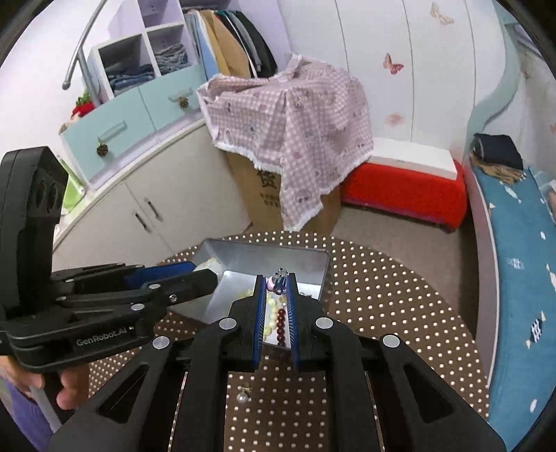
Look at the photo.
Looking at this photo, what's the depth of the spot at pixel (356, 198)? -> ~122.7 cm.
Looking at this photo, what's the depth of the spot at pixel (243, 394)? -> ~16.6 cm.
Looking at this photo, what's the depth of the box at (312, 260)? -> ~20.3 cm.
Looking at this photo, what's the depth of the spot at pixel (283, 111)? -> ~64.8 cm.
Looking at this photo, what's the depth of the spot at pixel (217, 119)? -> ~84.0 cm.
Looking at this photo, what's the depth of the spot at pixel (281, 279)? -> ~13.1 cm.
